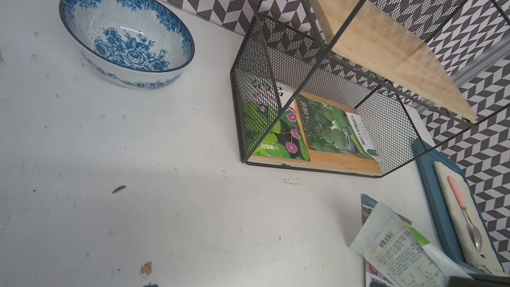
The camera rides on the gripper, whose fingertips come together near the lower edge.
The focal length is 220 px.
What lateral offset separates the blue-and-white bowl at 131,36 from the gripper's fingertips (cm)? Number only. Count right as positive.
-14.0
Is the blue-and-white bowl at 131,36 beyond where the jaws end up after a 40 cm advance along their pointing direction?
No.
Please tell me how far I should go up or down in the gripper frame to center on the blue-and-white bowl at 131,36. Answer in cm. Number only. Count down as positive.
-9.6
